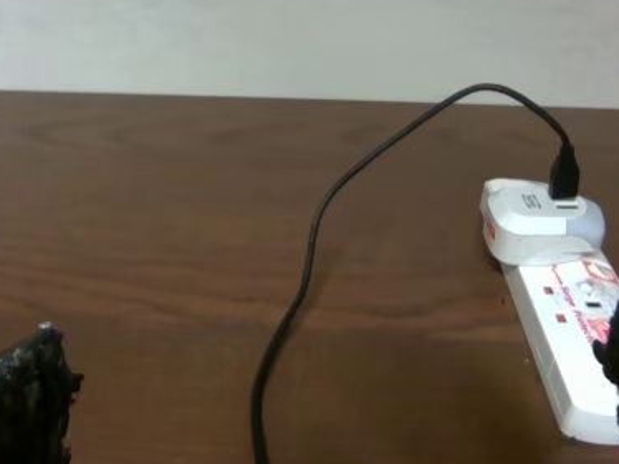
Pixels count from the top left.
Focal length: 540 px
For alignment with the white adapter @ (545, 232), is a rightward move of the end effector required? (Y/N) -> Y
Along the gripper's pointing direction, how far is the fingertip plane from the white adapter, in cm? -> Approximately 20.5 cm
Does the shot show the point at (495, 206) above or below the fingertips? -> Above
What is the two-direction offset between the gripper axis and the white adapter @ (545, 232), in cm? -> Right by 13.5 cm, down by 9.8 cm
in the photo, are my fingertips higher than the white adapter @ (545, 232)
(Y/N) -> N
